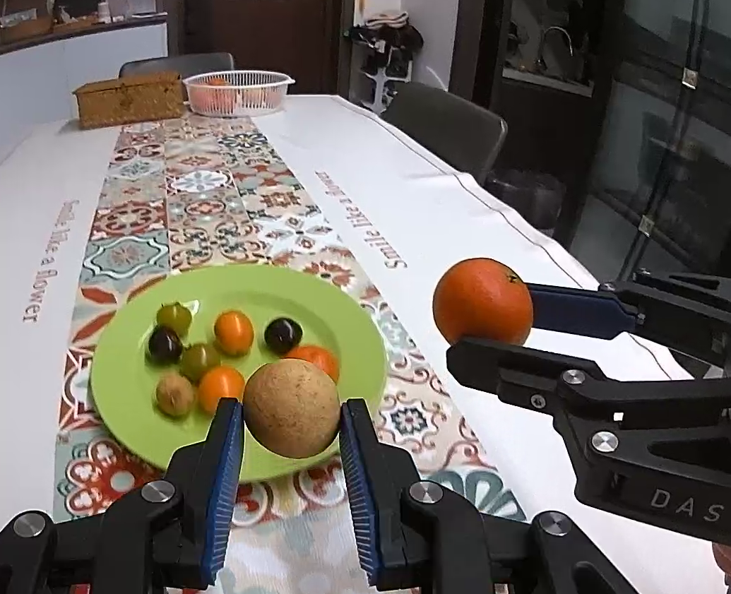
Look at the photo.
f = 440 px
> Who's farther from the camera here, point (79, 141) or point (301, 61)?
Point (301, 61).
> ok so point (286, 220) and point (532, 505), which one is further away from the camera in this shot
Point (286, 220).
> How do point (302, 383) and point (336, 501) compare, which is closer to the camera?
Point (302, 383).
